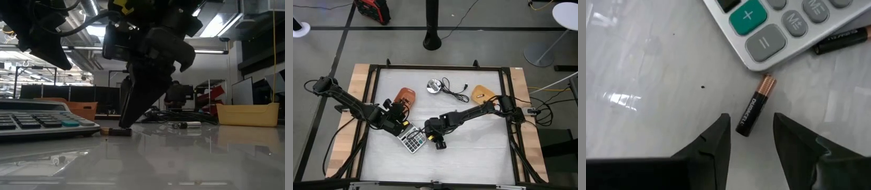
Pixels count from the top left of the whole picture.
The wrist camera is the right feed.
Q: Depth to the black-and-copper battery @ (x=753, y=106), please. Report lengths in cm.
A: approximately 11 centimeters
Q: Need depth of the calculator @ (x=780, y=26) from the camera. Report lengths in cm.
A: approximately 11 centimeters
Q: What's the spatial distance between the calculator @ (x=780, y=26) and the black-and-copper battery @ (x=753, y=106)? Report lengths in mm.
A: approximately 54 millimeters
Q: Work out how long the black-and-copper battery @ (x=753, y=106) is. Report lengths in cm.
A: approximately 4 centimeters
